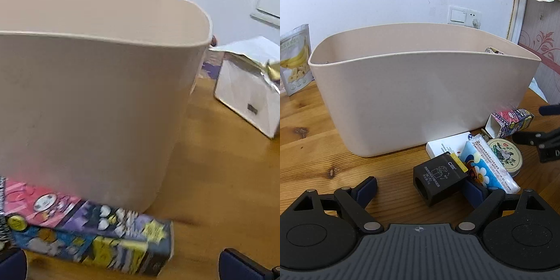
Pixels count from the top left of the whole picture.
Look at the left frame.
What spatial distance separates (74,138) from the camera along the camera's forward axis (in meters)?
0.137

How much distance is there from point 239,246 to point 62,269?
118mm

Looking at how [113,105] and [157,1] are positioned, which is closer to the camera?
[113,105]

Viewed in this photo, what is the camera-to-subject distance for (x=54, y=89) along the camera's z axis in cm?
12.1

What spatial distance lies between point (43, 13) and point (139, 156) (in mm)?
231

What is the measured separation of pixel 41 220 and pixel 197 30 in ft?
0.575

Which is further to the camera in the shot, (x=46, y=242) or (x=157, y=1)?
(x=157, y=1)

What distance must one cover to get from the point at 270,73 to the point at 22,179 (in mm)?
278

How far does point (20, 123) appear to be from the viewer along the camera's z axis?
0.435 feet

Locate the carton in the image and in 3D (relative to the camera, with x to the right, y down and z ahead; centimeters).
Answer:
(69, 224), at (-3.6, 4.3, 14.6)

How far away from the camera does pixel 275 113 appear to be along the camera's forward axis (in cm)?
30.7

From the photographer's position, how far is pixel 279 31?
550 mm

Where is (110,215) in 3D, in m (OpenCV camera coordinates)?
(-0.016, 0.040, 0.158)

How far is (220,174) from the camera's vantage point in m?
0.250

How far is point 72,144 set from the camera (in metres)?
0.139

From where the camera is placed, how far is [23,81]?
0.119m

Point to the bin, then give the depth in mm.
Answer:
(9,91), 122 mm

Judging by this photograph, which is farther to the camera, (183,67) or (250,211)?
(250,211)

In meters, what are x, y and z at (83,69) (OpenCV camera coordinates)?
(-0.022, -0.028, 0.114)
